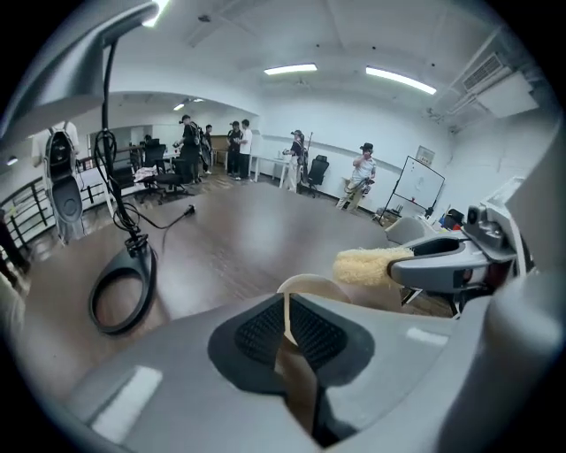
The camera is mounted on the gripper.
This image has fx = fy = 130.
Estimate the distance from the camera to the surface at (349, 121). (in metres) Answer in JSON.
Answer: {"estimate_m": 2.65}
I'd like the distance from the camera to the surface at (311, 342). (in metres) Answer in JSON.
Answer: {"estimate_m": 0.07}
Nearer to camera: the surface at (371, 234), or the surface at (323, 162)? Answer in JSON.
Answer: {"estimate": "surface at (371, 234)"}
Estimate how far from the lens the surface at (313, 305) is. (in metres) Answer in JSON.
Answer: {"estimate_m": 0.08}
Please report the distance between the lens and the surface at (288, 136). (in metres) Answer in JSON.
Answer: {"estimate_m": 3.57}
